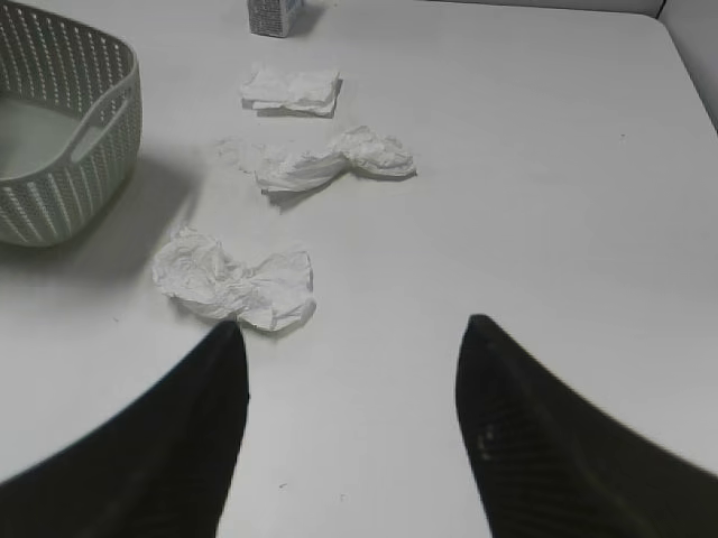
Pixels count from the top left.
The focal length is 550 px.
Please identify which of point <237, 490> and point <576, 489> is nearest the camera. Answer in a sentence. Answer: Point <576, 489> is in front.
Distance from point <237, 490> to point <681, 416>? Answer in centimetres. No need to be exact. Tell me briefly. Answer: Looks like 25 cm.
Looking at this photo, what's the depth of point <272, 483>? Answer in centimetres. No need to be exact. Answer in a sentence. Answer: The depth is 29 cm.
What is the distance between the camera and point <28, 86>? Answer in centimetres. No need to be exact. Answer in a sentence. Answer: The depth is 46 cm.
